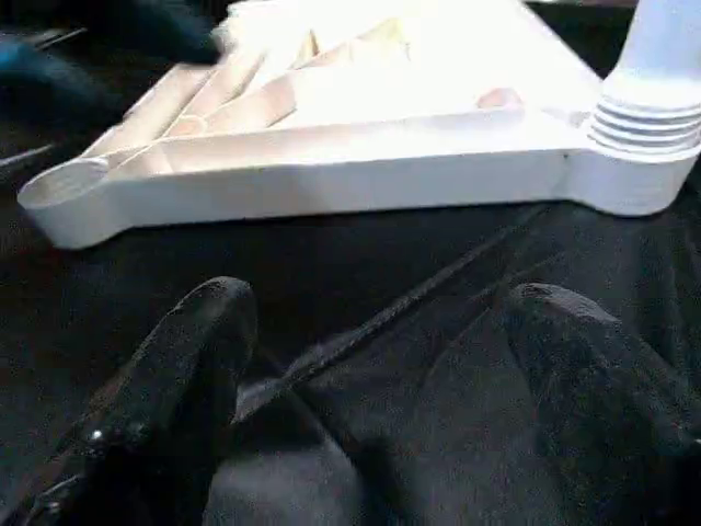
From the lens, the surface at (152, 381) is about 6.4 cm away.
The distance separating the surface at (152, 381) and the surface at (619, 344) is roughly 7.2 cm.
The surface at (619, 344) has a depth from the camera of 6.8 cm.
